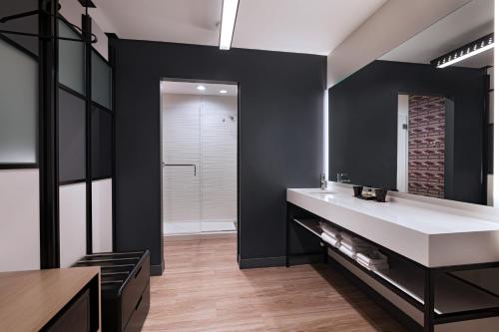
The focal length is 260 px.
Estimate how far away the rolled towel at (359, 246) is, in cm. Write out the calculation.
Edges: (341, 245), (374, 247)
Physical span ≈ 25.8 cm
Apparent span = √((374 − 341)² + (247 − 245)²) = 33 px
Distance = focal length × physical span ÷ apparent span = 260 × 25.8 ÷ 33 = 203.3 cm
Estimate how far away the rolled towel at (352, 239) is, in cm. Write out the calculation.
Edges: (340, 237), (368, 243)
Physical span ≈ 22.6 cm
Apparent span = √((368 − 340)² + (243 − 237)²) = 29 px
Distance = focal length × physical span ÷ apparent span = 260 × 22.6 ÷ 29 = 202.6 cm
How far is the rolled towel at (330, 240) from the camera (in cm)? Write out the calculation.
Edges: (320, 234), (339, 246)
Physical span ≈ 19.8 cm
Apparent span = √((339 − 320)² + (246 − 234)²) = 22 px
Distance = focal length × physical span ÷ apparent span = 260 × 19.8 ÷ 22 = 234.0 cm
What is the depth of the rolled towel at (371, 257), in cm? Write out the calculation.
Edges: (356, 257), (387, 257)
Physical span ≈ 22.1 cm
Apparent span = 387 − 356 = 31 px
Distance = focal length × physical span ÷ apparent span = 260 × 22.1 ÷ 31 = 185.4 cm
